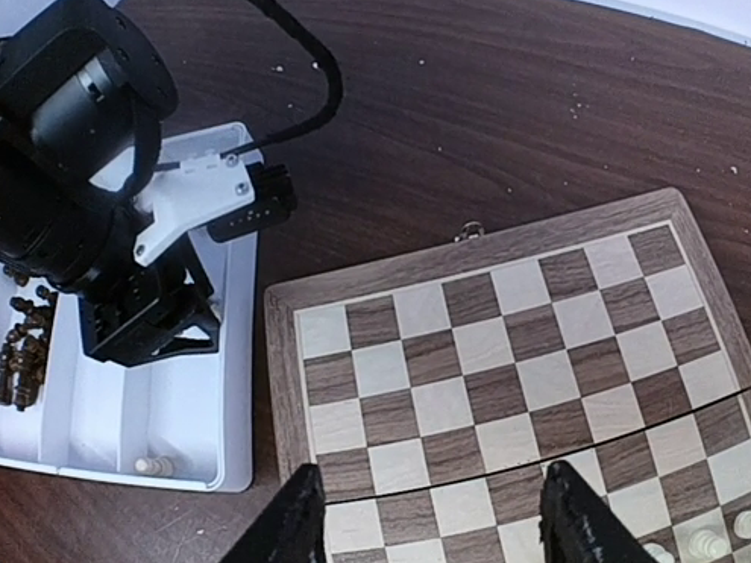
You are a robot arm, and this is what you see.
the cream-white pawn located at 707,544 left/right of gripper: Right.
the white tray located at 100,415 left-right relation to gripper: Left.
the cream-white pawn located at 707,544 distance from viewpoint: 8.3 inches.
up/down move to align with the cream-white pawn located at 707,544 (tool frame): Down: 6.4 inches.
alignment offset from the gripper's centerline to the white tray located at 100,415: Left: 9.7 inches, then down: 6.9 inches.
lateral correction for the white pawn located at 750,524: Right: 6.8 inches.
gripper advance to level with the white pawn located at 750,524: 2.3 inches.
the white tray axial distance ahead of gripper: 6.4 inches.
